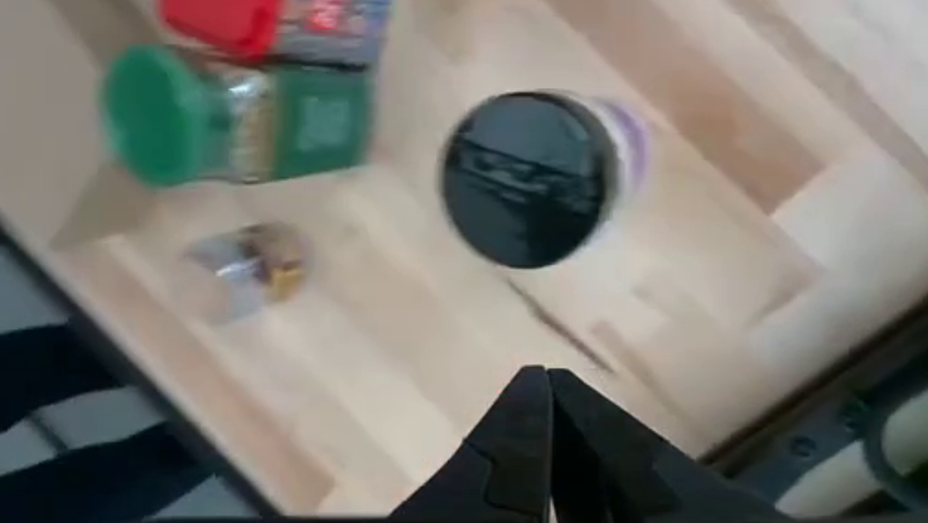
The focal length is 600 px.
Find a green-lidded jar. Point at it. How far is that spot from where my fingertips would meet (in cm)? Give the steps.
Where the fingertips would meet: pixel (550, 392), depth ≈ 10.9 cm
Green-lidded jar: pixel (212, 118), depth ≈ 18.5 cm
Ahead = object depth − fingertip depth = 18.5 − 10.9 = 7.6 cm
Right of the fingertips ≈ -9.8 cm
Down from the fingertips ≈ -7.2 cm
Distance = √(ahead² + right² + down²) = √(7.6² + (-9.8)² + (-7.2)²) = 14.3 cm
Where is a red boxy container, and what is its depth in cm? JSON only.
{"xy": [299, 8], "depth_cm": 20.6}
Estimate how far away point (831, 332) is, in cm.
24.0
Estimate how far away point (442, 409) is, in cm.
31.2
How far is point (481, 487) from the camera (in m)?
0.063
